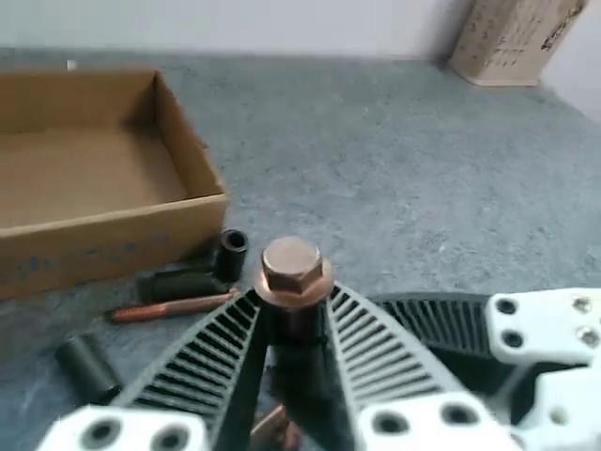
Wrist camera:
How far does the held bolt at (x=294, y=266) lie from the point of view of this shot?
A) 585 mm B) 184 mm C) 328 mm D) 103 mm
D) 103 mm
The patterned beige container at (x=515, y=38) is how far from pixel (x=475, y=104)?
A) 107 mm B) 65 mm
A) 107 mm
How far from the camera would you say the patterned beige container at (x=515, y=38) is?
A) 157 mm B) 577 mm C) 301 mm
B) 577 mm
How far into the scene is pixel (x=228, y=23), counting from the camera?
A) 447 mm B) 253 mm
A) 447 mm
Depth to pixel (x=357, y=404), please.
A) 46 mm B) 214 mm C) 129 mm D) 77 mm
D) 77 mm
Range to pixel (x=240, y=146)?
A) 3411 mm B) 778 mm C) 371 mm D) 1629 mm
C) 371 mm
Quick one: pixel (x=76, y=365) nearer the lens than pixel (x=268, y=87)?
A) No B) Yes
B) Yes
